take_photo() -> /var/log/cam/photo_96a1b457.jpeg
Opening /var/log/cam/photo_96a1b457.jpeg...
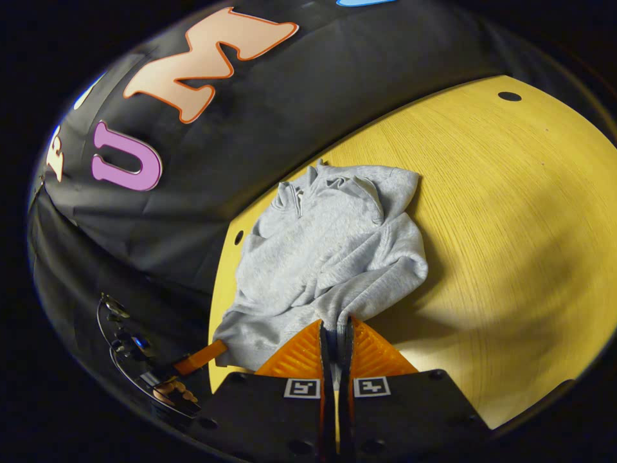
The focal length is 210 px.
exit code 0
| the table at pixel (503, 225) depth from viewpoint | 15.4 cm |
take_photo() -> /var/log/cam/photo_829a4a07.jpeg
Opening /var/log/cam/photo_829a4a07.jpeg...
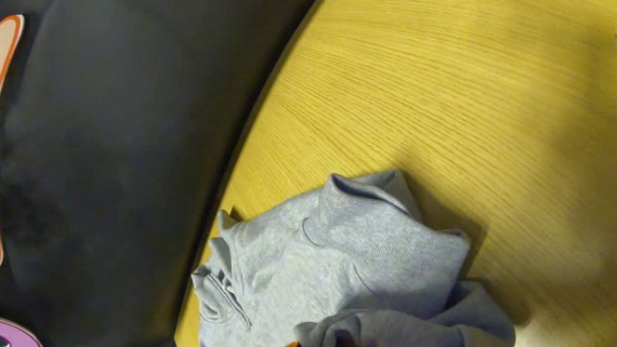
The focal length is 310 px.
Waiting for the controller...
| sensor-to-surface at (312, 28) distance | 34.1 cm |
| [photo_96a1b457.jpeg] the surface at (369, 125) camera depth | 44.4 cm |
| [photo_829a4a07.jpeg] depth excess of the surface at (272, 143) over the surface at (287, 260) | 10.8 cm |
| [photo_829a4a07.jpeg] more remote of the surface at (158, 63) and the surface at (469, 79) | The surface at (158, 63) |
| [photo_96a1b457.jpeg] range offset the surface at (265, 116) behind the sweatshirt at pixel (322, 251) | 10.9 cm |
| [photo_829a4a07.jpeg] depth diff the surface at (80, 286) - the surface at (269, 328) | 9.6 cm |
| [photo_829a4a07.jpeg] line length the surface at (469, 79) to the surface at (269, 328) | 29.5 cm |
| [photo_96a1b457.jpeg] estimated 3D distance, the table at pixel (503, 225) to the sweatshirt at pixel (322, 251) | 24.7 cm |
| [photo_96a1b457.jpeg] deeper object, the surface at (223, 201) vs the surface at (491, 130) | The surface at (223, 201) |
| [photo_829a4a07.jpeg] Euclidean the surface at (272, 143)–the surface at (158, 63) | 17.8 cm |
